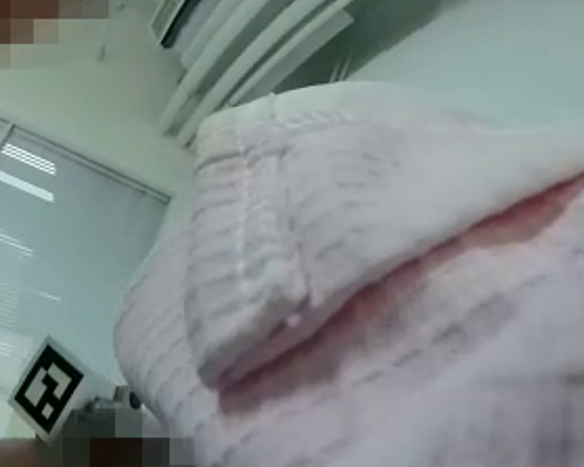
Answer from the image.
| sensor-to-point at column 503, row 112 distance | 0.66 meters |
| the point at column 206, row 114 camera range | 2.08 meters |
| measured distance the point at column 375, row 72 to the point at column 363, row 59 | 0.25 meters |
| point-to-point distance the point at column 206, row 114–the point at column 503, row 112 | 1.79 meters |
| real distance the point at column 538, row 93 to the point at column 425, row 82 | 0.44 meters |
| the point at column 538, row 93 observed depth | 0.59 meters |
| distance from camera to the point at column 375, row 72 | 1.33 meters |
